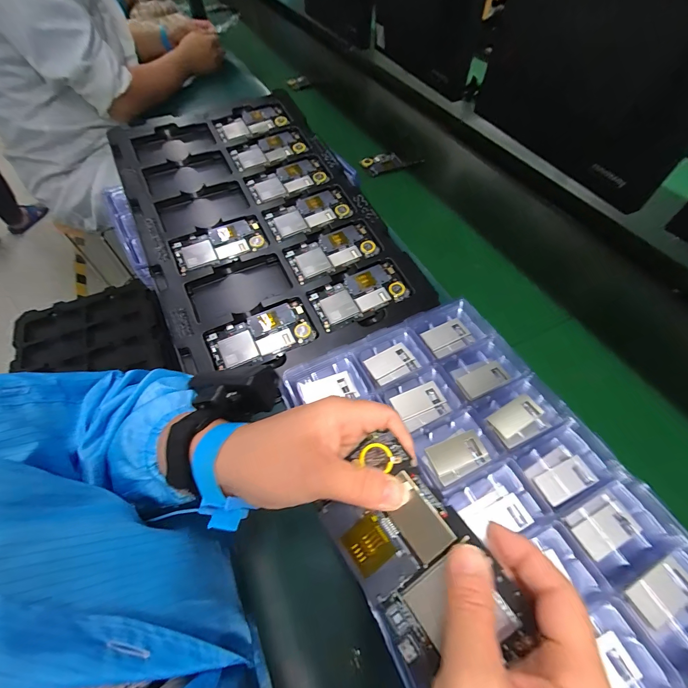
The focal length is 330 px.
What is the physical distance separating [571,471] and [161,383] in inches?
12.96

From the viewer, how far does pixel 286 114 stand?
0.616 metres

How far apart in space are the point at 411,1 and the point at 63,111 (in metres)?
0.812

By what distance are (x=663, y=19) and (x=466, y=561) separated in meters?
0.624

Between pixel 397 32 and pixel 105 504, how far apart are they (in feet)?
3.531

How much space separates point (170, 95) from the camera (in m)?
0.852

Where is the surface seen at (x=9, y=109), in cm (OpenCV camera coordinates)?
(-71.4, -50.3, 72.1)

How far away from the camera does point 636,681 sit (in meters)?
0.186

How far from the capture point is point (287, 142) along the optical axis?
1.929ft

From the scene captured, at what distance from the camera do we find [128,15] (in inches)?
46.73

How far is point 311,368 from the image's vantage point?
301 mm

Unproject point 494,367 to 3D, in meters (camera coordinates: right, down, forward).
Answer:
(0.137, 0.021, 0.300)

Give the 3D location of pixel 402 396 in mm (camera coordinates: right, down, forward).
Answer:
(51, 46, 289)

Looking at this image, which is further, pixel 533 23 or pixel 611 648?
pixel 533 23

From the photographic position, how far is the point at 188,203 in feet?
1.735

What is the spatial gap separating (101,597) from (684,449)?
723mm

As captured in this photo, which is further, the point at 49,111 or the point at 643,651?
the point at 49,111

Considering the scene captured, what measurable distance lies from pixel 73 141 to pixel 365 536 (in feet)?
3.379

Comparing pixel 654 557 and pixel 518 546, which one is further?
pixel 654 557

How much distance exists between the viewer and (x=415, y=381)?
0.974ft

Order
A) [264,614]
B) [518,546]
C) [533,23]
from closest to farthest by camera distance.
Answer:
1. [518,546]
2. [264,614]
3. [533,23]

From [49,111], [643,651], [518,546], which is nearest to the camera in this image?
[518,546]

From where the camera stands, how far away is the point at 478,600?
148 millimetres
